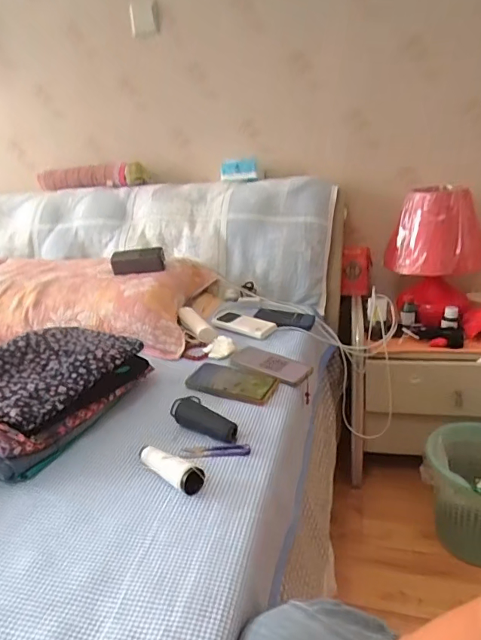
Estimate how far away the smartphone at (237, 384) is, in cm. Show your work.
Edges: (189, 375), (273, 393)
True size across the line of sight ≈ 16.0 cm
Size in pixels = √((273 − 189)² + (393 − 375)²) = 86 px
Focal length ≈ 450 px
Distance from the camera = focal length × true size / size in pixels = 450 × 16.0 / 86 = 83.7 cm
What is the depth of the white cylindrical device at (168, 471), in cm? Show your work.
Edges: (140, 450), (202, 487)
True size across the line of sight ≈ 9.6 cm
Size in pixels = √((202 − 140)² + (487 − 450)²) = 72 px
Distance from the camera = focal length × true size / size in pixels = 450 × 9.6 / 72 = 60.0 cm
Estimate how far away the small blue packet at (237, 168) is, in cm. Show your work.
Edges: (220, 170), (257, 169)
True size across the line of sight ≈ 11.1 cm
Size in pixels = √((257 − 220)² + (170 − 169)²) = 37 px
Distance from the camera = focal length × true size / size in pixels = 450 × 11.1 / 37 = 135.0 cm
